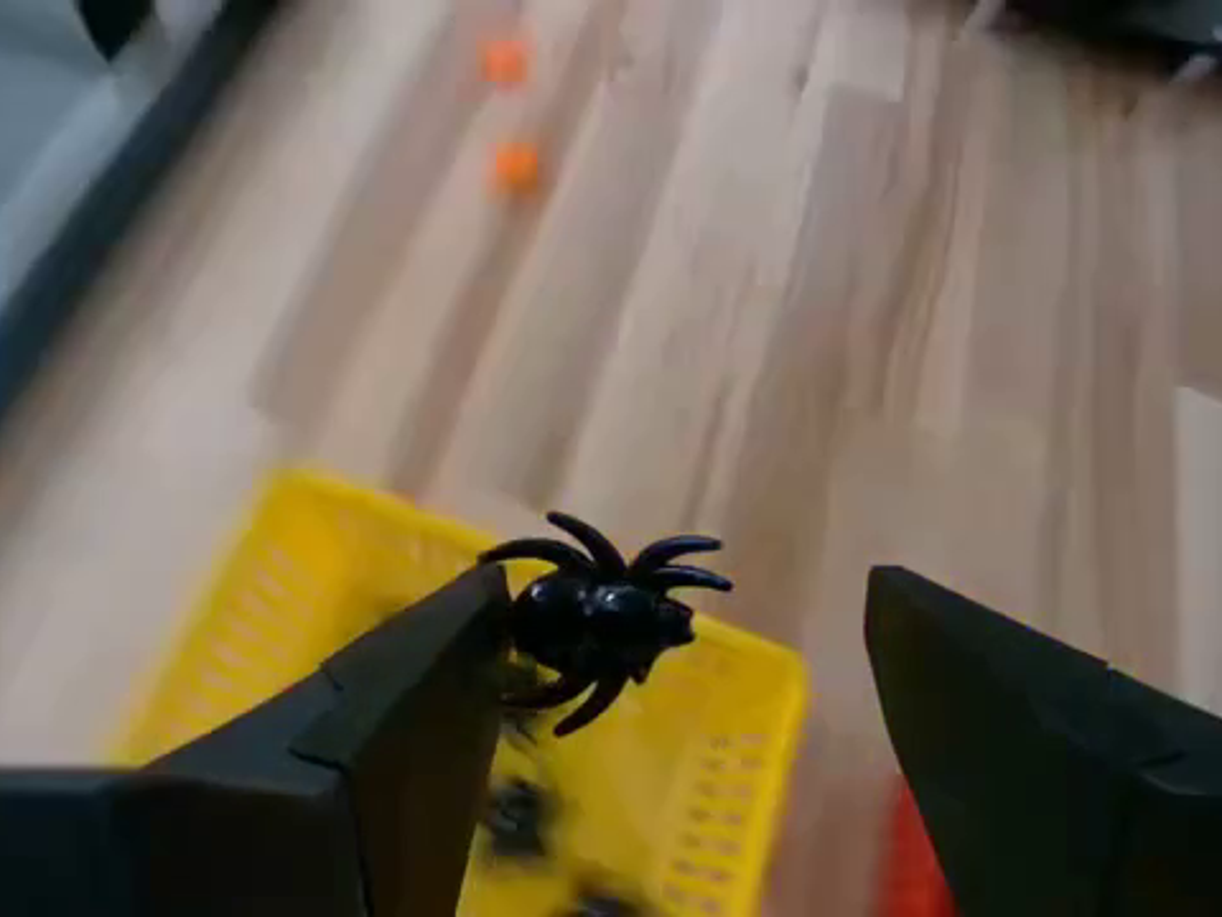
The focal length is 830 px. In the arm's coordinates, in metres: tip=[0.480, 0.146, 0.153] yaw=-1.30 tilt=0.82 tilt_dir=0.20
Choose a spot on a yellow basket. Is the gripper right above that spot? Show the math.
Yellow basket: at (665, 778)
Spot straight below the gripper: (622, 760)
Gap right in the picture: about 0.013 m
Gap up in the picture: about -0.005 m
Picture right, in the arm's axes = (cos(yaw), sin(yaw)) = (cos(-1.30), sin(-1.30)) = (0.267, -0.964)
Picture up, in the arm's axes = (-sin(yaw), cos(yaw)) = (0.964, 0.267)
Move = gap right * picture right + gap up * picture up = 0.013 * (0.267, -0.964) + (-0.005) * (0.964, 0.267) = (-0.001, -0.014) m
Target = tip + move = (0.480, 0.146) + (-0.001, -0.014) = (0.479, 0.132) m
Length of the move = sqrt((-0.001)^2 + (-0.014)^2) = 0.014 m
Lined up (within 0.02 m)? 0.014 < 0.02, so yes
